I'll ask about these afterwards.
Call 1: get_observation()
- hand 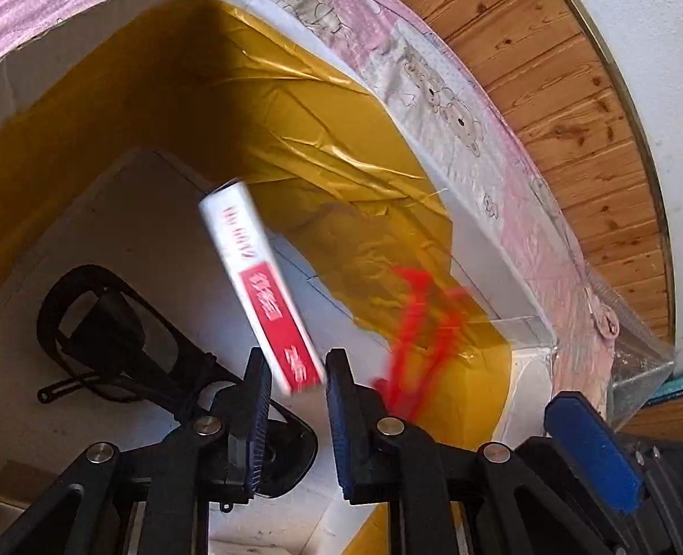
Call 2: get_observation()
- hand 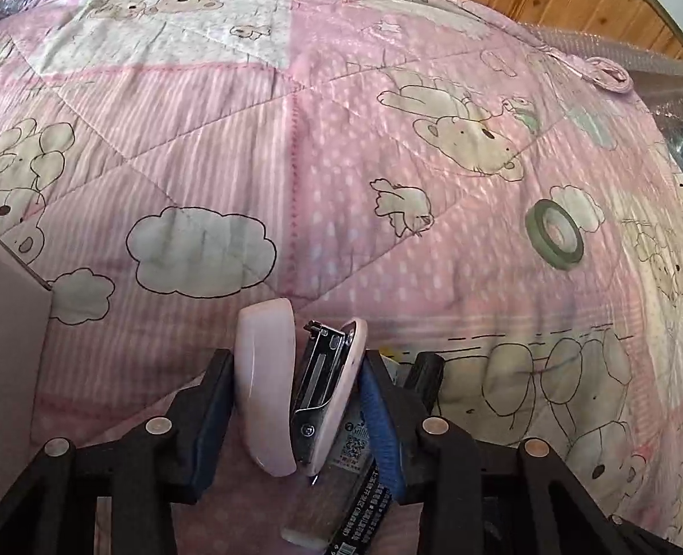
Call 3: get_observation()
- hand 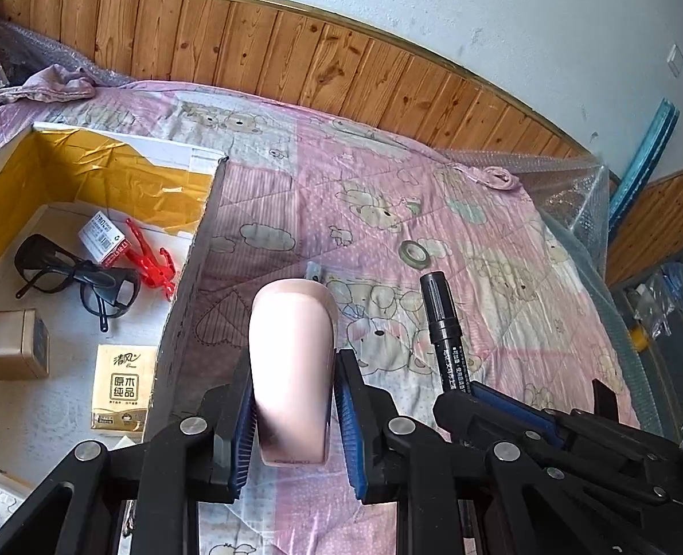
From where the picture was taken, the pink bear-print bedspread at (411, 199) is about 23.8 in away.
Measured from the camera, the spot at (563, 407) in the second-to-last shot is 6.1 in away.
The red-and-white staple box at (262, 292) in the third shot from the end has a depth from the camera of 3.7 in.
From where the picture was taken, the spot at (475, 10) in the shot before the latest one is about 14.0 in away.
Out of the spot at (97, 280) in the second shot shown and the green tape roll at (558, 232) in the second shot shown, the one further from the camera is the green tape roll at (558, 232) in the second shot shown.
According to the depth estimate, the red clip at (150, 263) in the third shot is 12.4 in from the camera.
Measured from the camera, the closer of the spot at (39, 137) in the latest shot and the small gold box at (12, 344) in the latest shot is the small gold box at (12, 344) in the latest shot.
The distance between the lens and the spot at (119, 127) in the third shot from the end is 4.5 in.
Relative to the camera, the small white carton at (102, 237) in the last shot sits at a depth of 11.4 in.
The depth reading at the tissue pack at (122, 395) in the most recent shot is 8.6 in.
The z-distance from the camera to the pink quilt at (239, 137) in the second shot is 6.9 in.
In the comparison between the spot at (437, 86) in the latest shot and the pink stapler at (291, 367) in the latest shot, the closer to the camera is the pink stapler at (291, 367) in the latest shot.
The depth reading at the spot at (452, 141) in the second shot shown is 8.5 in.
